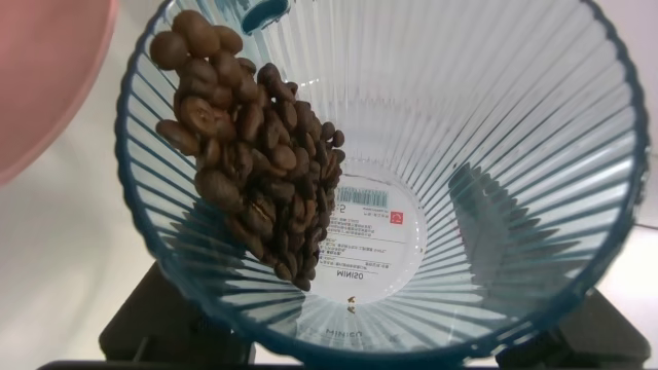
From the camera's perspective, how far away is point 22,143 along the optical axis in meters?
0.09

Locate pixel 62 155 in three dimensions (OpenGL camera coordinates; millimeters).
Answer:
(-140, 18, -175)

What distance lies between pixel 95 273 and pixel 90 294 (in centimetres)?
1.4

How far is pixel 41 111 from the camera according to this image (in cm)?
9.8

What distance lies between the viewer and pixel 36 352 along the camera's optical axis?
7.30 inches

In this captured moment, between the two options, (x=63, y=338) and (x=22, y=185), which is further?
(x=63, y=338)

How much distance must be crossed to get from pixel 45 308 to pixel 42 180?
0.07m

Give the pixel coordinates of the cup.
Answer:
(432, 134)

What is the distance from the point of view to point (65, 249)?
0.620ft

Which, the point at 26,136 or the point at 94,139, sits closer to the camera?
the point at 26,136

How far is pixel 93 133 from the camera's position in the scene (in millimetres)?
191

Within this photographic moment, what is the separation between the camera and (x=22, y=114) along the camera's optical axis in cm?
9.8

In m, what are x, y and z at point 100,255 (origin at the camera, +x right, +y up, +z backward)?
(-0.148, -0.044, -0.216)

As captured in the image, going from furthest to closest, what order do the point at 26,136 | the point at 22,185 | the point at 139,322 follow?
the point at 22,185 > the point at 26,136 > the point at 139,322

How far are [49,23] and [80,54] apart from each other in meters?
0.01

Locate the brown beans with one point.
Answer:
[245, 144]

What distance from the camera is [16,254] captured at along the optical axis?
162 millimetres

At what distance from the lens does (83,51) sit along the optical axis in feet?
0.34
